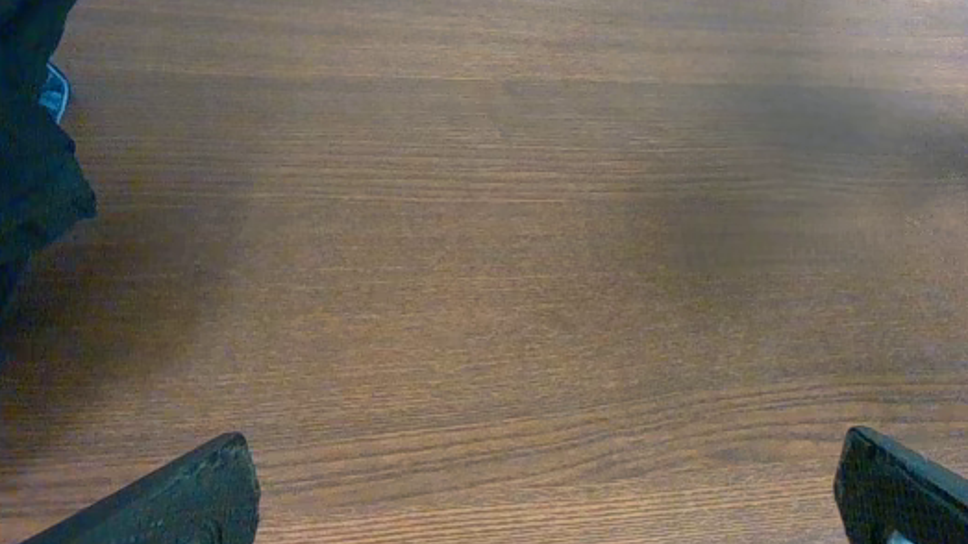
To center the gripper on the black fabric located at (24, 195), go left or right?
left

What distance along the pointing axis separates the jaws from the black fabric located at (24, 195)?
17.0 centimetres

